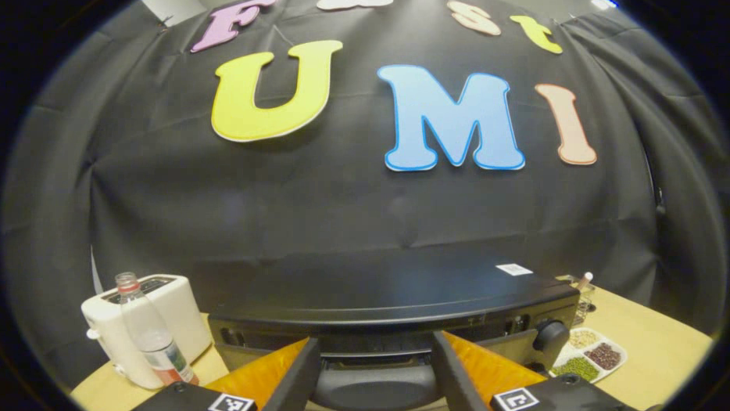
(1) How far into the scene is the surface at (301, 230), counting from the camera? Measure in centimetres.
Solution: 52.9
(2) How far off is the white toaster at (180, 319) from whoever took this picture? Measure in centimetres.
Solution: 31.4
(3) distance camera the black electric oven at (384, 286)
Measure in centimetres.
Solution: 23.9
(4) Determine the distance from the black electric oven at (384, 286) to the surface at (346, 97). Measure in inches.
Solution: 20.1
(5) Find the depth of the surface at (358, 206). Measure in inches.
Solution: 21.0
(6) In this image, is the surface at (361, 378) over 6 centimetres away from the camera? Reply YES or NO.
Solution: YES.
